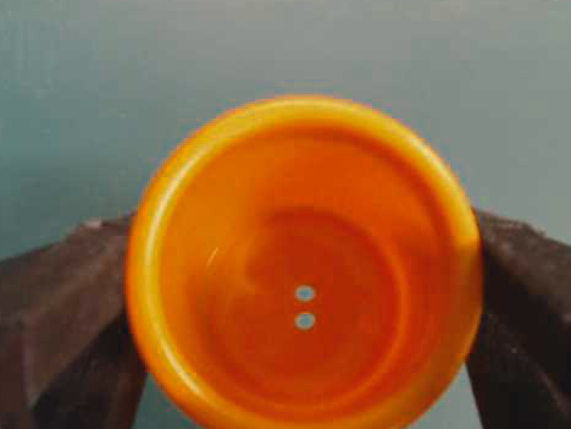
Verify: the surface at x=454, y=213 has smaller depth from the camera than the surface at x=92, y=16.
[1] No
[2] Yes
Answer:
2
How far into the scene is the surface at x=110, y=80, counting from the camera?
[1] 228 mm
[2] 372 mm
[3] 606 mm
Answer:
1
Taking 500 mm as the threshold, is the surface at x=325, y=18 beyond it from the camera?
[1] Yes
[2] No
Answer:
2
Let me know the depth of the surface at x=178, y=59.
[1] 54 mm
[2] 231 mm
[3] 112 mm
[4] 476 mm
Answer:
2
